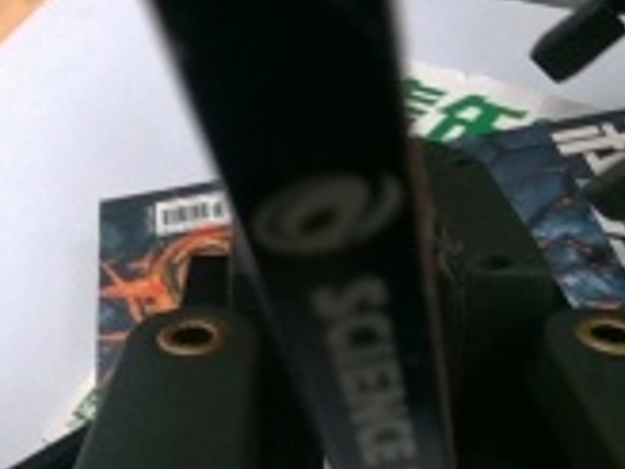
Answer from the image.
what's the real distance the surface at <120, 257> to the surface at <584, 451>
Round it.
About 12 inches.
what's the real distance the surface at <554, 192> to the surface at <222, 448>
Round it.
About 12 inches.
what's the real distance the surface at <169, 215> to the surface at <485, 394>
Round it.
About 12 inches.
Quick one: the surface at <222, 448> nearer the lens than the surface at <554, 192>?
Yes.
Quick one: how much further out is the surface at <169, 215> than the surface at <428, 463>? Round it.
The surface at <169, 215> is 12 inches farther back.
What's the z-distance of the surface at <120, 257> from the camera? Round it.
Looks like 14 inches.
